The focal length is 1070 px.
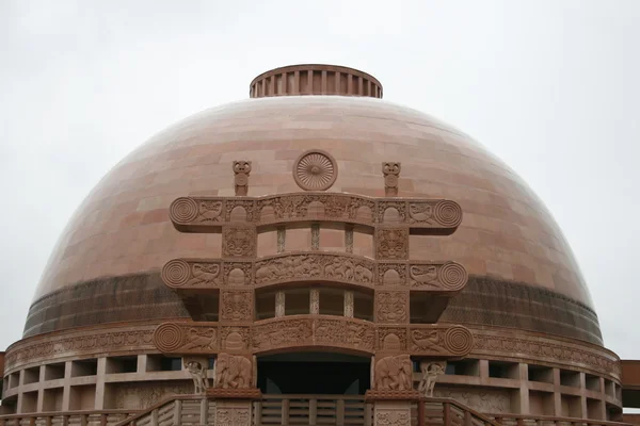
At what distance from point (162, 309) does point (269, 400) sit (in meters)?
6.08

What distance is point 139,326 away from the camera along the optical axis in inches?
1277

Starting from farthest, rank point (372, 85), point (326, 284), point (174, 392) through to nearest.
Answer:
1. point (372, 85)
2. point (174, 392)
3. point (326, 284)

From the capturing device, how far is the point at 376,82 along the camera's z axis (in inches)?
1767

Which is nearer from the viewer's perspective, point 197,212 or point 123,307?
point 197,212

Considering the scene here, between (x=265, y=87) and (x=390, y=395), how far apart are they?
23.7 metres

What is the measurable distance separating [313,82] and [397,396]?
2295cm

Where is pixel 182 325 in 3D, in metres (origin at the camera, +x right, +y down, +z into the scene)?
(-2.90, 2.38, 22.70)

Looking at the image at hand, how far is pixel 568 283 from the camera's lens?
36250 millimetres

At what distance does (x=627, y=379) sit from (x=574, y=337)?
15.9ft

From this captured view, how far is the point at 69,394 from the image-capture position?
3312 centimetres

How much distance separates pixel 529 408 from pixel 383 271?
1149 cm

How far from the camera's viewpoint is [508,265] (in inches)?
1348

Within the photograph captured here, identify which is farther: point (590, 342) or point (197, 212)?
point (590, 342)

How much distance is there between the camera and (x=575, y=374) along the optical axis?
34.3 meters

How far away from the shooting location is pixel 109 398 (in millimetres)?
32438

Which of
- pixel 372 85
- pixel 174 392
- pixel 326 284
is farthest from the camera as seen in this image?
pixel 372 85

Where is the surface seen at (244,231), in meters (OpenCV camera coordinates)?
(-1.67, 0.41, 23.80)

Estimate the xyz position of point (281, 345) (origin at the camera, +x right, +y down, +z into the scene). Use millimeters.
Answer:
(-817, 2786, 22484)

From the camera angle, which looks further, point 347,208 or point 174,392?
point 174,392

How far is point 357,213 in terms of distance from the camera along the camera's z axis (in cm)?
2403

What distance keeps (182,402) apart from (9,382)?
13.8m

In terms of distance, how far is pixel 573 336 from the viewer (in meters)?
35.1
